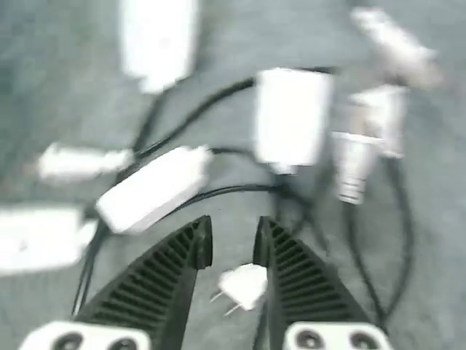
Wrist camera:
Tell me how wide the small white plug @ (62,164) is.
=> 1.7 cm
